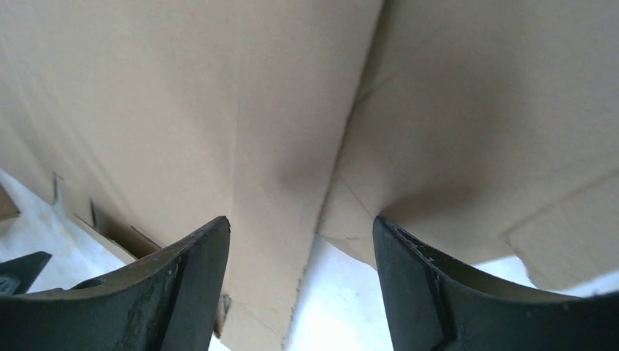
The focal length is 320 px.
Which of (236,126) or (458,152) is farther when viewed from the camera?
(236,126)

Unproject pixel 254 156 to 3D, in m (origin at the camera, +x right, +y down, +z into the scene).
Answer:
(-0.031, -0.012, 0.179)

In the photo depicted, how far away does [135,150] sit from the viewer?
234mm

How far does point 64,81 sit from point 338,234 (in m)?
0.249

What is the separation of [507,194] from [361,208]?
6.2 cm

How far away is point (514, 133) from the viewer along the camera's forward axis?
0.351 feet

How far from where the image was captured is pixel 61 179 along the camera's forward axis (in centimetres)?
33.5

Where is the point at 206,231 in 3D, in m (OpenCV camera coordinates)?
(-0.038, 0.020, 0.115)

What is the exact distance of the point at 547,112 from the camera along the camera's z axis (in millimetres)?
99

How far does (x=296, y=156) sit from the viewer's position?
163 millimetres

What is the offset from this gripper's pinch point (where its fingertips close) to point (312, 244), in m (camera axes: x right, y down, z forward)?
(0.005, 0.022, 0.051)

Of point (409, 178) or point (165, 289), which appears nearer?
point (165, 289)

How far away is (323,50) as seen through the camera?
13.0cm

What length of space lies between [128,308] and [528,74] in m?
0.125

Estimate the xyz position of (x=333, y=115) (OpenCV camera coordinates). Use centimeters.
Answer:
(1.1, -2.8, 14.1)

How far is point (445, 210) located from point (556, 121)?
52 millimetres

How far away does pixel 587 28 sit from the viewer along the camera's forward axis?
0.280 feet

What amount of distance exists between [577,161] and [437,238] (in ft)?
0.196

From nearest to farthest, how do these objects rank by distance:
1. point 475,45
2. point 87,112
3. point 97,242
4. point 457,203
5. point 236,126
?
point 475,45 → point 457,203 → point 236,126 → point 87,112 → point 97,242

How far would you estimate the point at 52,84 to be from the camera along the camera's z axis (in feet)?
0.846

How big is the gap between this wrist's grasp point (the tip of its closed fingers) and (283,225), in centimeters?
4.5

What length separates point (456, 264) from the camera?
89mm

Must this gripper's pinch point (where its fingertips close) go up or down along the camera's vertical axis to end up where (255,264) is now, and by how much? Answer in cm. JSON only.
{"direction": "down", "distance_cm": 4.1}

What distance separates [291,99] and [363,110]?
3.6 centimetres

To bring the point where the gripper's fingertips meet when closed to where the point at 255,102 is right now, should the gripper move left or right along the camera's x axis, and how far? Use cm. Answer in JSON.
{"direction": "left", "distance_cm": 2.4}

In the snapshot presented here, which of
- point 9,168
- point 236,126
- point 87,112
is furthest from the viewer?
point 9,168

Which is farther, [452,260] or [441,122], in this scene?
[441,122]
